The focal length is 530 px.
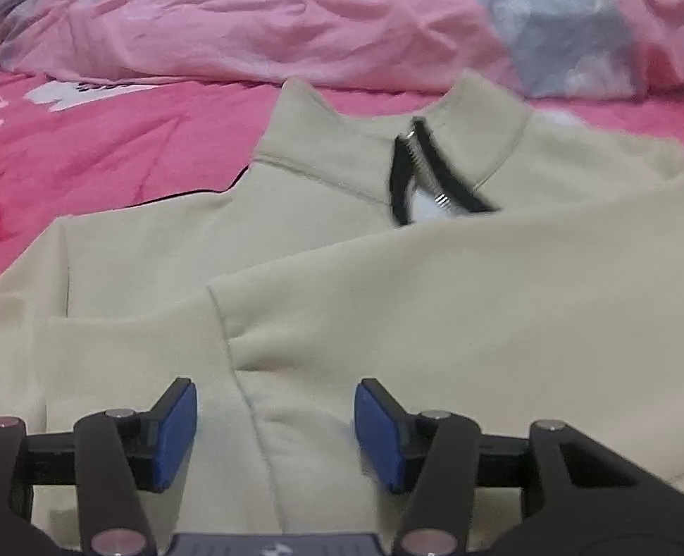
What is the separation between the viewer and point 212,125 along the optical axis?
0.366 meters

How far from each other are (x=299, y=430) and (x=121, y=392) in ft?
0.194

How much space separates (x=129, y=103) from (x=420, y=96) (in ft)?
0.815

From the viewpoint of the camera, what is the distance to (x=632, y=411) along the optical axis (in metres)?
0.150

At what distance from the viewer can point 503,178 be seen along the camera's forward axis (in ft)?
1.002

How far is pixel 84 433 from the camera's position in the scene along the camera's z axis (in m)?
0.088

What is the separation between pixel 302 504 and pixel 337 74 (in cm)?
37.5

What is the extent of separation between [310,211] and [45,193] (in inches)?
7.10

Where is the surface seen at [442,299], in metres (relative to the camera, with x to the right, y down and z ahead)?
(0.040, 0.008, 0.204)

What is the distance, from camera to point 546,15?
1.339ft

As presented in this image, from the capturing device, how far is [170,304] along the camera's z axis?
0.653ft

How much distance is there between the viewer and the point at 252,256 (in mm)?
233

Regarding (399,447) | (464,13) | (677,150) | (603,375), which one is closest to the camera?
(399,447)

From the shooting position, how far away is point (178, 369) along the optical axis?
0.546ft

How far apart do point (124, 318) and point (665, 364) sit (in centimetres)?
20.8

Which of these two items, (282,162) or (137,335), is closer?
(137,335)

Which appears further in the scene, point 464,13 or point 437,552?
point 464,13

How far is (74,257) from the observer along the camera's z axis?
0.211 m

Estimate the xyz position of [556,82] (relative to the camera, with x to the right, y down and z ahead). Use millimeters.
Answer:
(198, -172, 423)

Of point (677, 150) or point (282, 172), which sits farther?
point (677, 150)

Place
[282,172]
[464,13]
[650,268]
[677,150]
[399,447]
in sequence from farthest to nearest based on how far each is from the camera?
[464,13] > [677,150] > [282,172] > [650,268] > [399,447]

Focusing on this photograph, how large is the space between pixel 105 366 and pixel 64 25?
1.732 feet

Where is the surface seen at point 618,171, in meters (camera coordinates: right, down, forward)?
(0.187, -0.069, 0.314)
